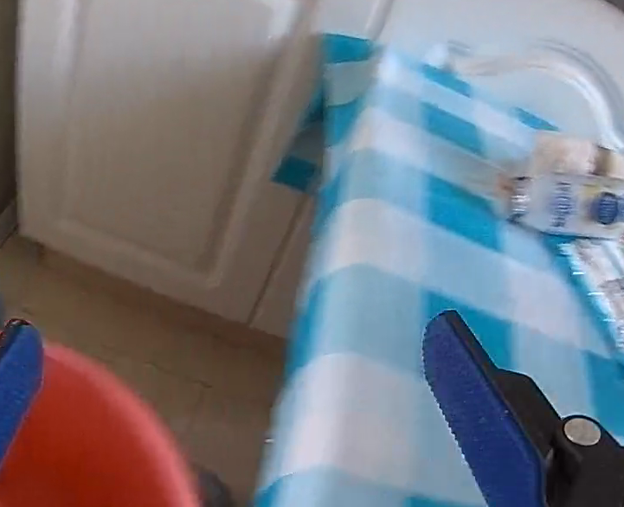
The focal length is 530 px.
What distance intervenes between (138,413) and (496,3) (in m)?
0.466

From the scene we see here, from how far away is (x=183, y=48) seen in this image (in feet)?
1.740

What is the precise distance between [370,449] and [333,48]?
1.319ft

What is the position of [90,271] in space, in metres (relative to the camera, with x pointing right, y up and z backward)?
(-0.375, -0.037, -0.851)

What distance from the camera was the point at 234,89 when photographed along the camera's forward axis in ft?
1.825

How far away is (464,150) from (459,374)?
326 mm

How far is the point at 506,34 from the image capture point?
475 mm

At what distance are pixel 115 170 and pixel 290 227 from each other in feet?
0.797

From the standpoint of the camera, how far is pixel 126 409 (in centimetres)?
25.2

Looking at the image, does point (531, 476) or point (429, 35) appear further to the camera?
point (429, 35)

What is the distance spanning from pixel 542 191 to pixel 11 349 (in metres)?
0.320

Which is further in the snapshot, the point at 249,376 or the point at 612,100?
the point at 249,376

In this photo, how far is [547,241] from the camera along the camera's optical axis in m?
0.349

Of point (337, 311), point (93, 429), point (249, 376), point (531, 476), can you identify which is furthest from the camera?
point (249, 376)

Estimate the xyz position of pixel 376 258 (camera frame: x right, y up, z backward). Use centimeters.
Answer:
(3.4, -0.3, -27.4)

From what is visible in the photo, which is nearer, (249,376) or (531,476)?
(531,476)

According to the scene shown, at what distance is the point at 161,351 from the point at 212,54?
0.510 m

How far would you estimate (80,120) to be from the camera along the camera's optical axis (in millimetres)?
612

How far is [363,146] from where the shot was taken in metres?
0.351

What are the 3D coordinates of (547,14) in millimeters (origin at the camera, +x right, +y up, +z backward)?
(244, 225, -454)

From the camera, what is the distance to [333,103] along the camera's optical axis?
0.457 metres

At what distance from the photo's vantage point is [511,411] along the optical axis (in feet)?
0.278

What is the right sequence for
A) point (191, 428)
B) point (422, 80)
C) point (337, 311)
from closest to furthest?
1. point (337, 311)
2. point (422, 80)
3. point (191, 428)
